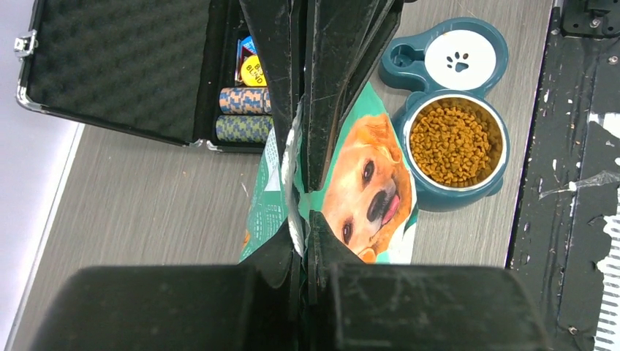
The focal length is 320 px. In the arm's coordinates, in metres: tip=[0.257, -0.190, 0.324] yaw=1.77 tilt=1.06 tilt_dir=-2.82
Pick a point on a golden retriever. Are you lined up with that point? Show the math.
Golden retriever: pixel (367, 202)
Where the gripper would land if lowered straight down: (354, 227)
Offset right in the image ≈ 0.027 m
Offset up in the image ≈ 0.010 m
Image right, in the arm's axes = (cos(yaw), sin(yaw)) = (cos(1.77), sin(1.77)) = (-0.198, 0.980)
Image up, in the arm's axes = (-sin(yaw), cos(yaw)) = (-0.980, -0.198)
Move = offset right × image right + offset up × image up = 0.027 × (-0.198, 0.980) + 0.010 × (-0.980, -0.198) = (-0.015, 0.024) m
Goal = tip + move = (0.257, -0.190) + (-0.015, 0.024) = (0.242, -0.166) m
Distance to move = √((-0.015)² + 0.024²) = 0.028 m
Lined up (within 0.02 m)? 0.028 ≥ 0.02, so no
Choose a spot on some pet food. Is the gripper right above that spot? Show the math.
Pet food: pixel (450, 140)
Where the gripper would land if lowered straight down: (354, 227)
Offset right in the image ≈ 0.122 m
Offset up in the image ≈ 0.101 m
Image right, in the arm's axes = (cos(yaw), sin(yaw)) = (cos(1.77), sin(1.77)) = (-0.198, 0.980)
Image up, in the arm's axes = (-sin(yaw), cos(yaw)) = (-0.980, -0.198)
Move = offset right × image right + offset up × image up = 0.122 × (-0.198, 0.980) + 0.101 × (-0.980, -0.198) = (-0.123, 0.100) m
Goal = tip + move = (0.257, -0.190) + (-0.123, 0.100) = (0.134, -0.090) m
Distance to move = √((-0.123)² + 0.100²) = 0.159 m
Lined up (within 0.02 m)? 0.159 ≥ 0.02, so no
